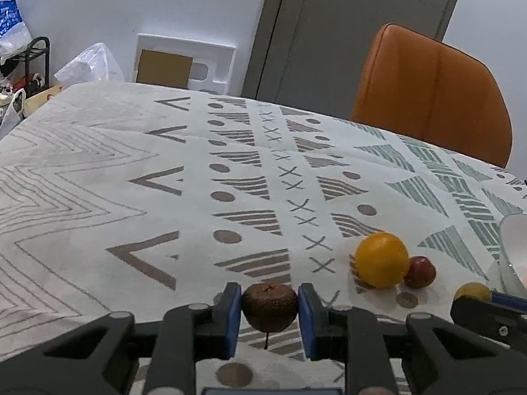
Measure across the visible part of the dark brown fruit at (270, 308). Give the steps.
Physical span ≈ 2.0 cm
Endpoints: (270, 283), (270, 332)
Span in pixels = 332 - 283 = 49 px
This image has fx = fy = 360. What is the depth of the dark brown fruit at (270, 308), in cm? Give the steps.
Distance = focal length * physical span / span in pixels = 360 * 2.0 / 49 = 14.7 cm
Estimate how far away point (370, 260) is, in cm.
23.1
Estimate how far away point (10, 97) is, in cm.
118.3
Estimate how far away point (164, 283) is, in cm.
19.9
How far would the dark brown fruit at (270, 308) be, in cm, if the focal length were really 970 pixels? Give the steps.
Distance = focal length * physical span / span in pixels = 970 * 2.0 / 49 = 39.6 cm
